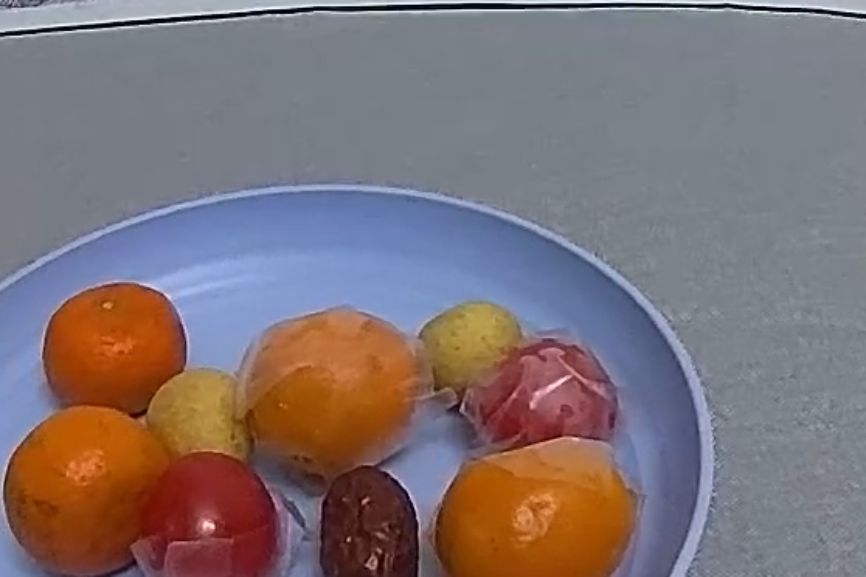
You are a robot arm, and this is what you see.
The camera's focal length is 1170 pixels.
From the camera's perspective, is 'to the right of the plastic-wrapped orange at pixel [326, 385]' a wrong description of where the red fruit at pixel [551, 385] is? no
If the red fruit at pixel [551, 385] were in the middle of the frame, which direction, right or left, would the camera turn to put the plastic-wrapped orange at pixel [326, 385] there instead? left
